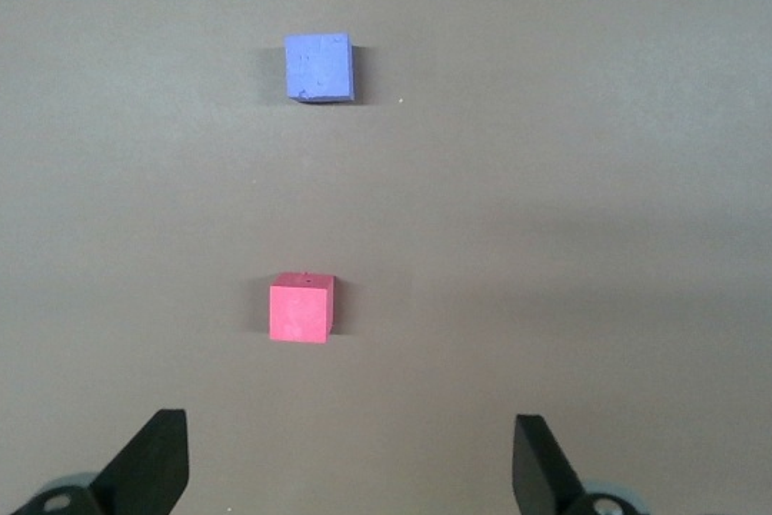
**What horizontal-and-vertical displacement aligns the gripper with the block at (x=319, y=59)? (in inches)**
Left: 2.2 inches, up: 7.9 inches

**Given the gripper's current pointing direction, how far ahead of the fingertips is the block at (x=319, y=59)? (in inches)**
15.3 inches

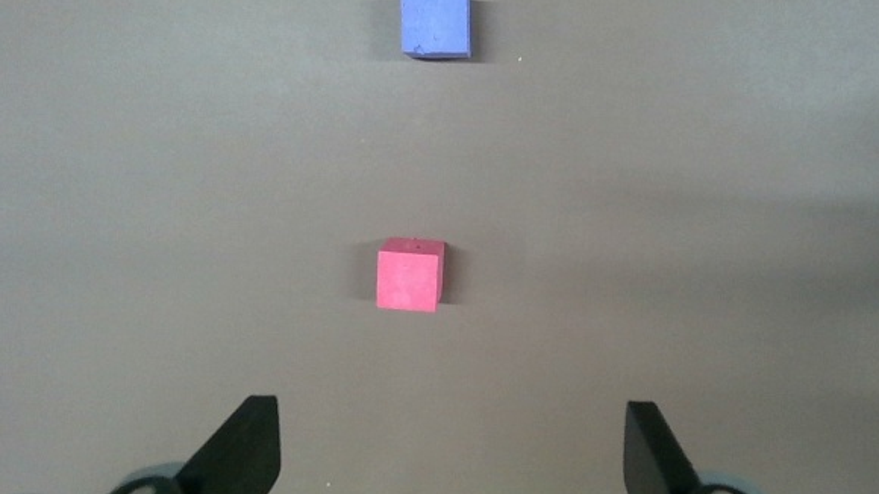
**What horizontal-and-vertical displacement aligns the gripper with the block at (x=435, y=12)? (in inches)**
Left: 1.6 inches, up: 8.3 inches

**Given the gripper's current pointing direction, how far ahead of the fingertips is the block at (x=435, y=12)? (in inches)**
15.5 inches

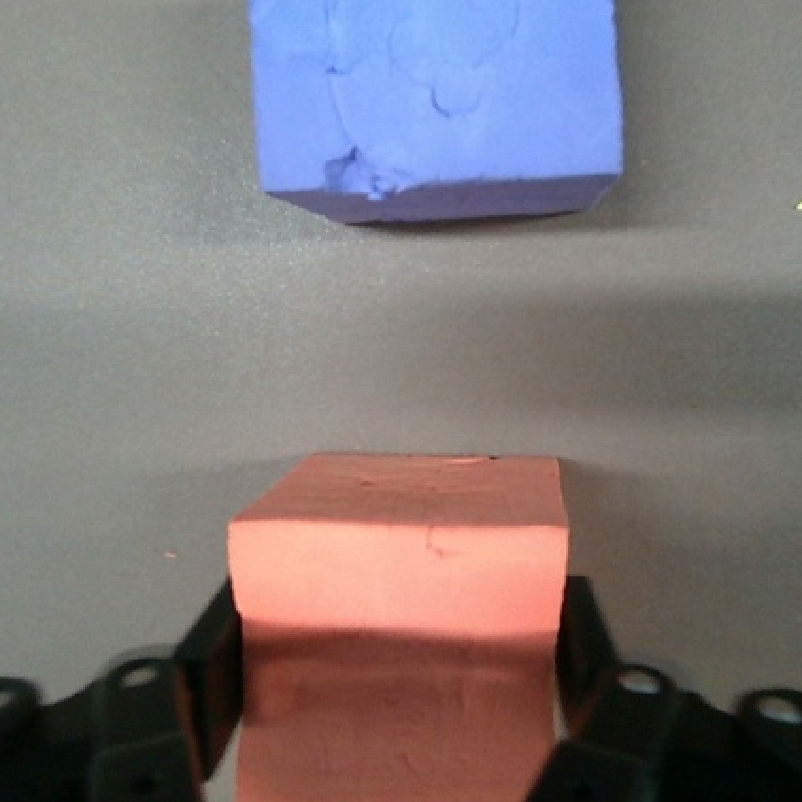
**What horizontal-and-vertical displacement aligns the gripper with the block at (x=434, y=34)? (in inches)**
Right: 0.3 inches, up: 4.7 inches

